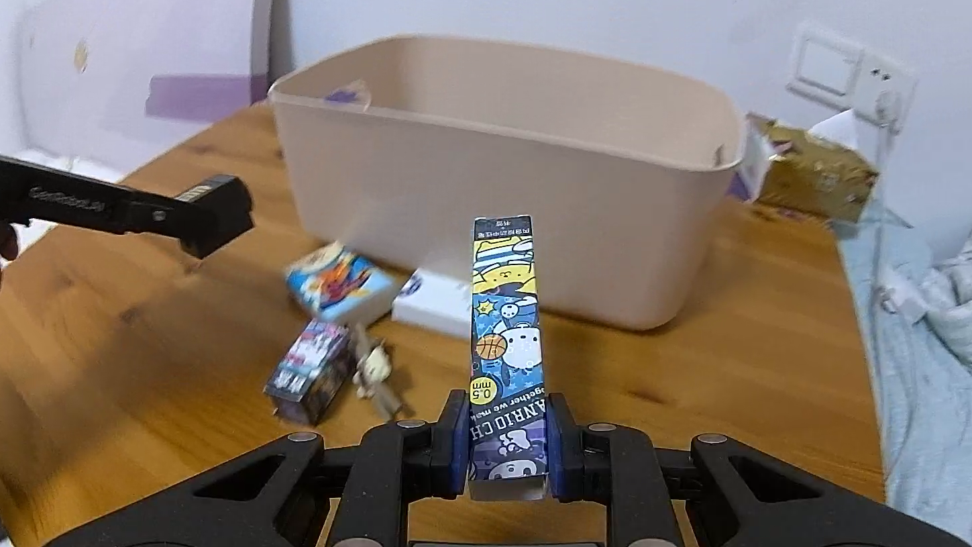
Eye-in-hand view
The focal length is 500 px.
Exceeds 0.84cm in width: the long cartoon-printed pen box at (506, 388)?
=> yep
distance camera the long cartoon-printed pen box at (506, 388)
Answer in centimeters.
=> approximately 13.5cm
